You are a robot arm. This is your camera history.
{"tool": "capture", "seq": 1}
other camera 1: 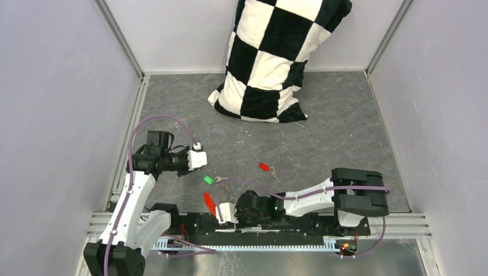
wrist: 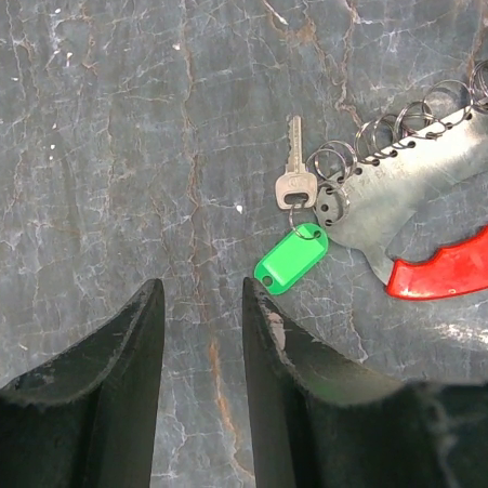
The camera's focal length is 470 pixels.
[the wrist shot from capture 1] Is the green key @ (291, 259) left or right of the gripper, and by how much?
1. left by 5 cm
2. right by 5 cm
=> 2
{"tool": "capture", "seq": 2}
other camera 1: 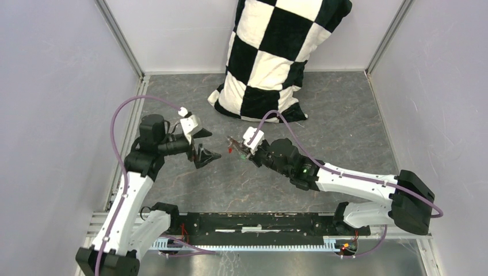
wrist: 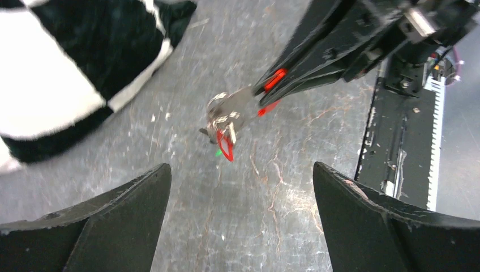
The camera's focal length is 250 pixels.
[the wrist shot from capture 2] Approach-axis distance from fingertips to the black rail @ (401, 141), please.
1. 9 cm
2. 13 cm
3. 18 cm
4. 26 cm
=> 3
